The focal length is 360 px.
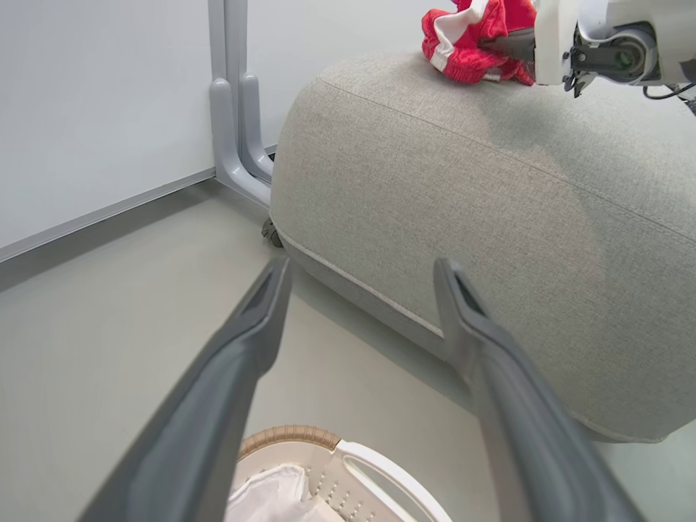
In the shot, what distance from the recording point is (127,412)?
1.314ft

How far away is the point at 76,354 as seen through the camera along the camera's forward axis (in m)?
0.435

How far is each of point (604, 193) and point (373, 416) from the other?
0.354m

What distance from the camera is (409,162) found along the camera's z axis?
1.148 ft

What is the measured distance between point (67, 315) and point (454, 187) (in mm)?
519

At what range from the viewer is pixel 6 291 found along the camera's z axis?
1.558 ft

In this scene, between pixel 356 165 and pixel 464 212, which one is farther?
pixel 356 165

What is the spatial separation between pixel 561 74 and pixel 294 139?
0.279 metres

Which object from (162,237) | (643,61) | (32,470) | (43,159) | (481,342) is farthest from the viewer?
(162,237)

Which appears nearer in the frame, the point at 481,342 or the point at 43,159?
the point at 481,342

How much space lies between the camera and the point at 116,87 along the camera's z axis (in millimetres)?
456

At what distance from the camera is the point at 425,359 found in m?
0.530

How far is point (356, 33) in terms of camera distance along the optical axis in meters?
0.811

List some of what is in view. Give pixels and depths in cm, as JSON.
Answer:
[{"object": "grey post", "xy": [237, 109], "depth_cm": 64.2}, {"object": "grey seat", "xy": [540, 217], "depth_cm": 30.9}]

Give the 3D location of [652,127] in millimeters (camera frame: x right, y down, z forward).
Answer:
(343, -150, 375)

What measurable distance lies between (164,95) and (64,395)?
421mm

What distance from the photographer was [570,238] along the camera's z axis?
30.3cm

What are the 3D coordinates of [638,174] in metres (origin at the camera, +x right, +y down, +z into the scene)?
(0.260, -0.077, 0.302)
